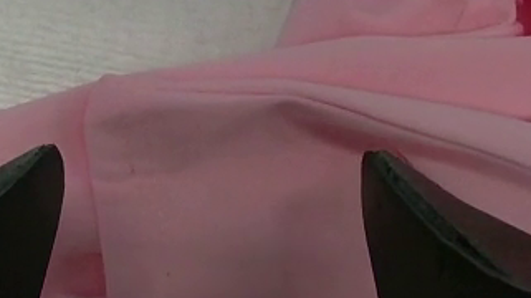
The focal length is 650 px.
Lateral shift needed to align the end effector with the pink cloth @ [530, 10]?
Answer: Approximately 10.7 centimeters right.
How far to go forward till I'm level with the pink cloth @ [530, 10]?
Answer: Estimated 8.4 centimeters.
